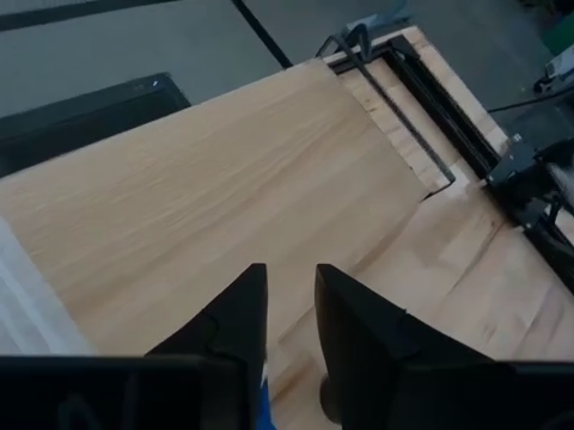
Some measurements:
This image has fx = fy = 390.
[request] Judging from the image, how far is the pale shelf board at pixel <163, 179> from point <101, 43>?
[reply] approx. 158.4 centimeters
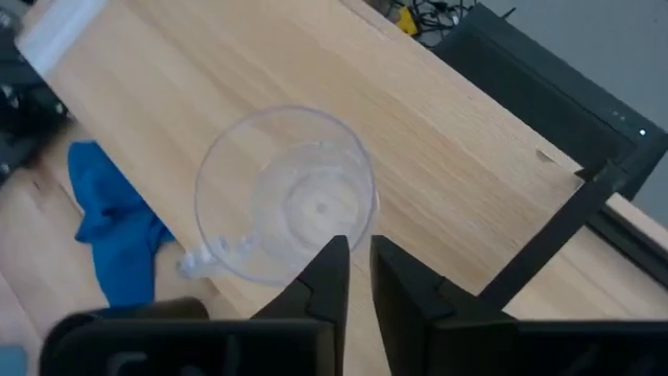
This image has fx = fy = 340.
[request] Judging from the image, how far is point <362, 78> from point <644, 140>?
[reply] approx. 69.4 centimeters
